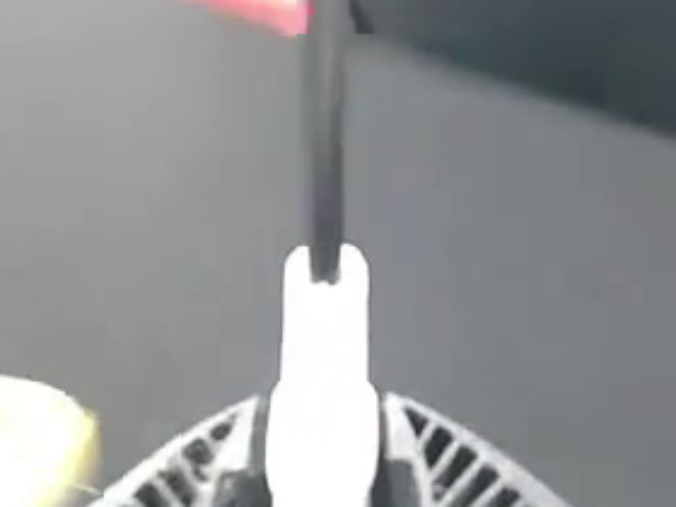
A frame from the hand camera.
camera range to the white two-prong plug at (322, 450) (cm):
11.9
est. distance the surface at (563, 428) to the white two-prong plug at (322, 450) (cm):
24.2
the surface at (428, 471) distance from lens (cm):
11.7
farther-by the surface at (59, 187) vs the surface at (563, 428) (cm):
13.3
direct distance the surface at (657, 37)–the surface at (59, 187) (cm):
31.9
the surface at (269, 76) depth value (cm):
55.6
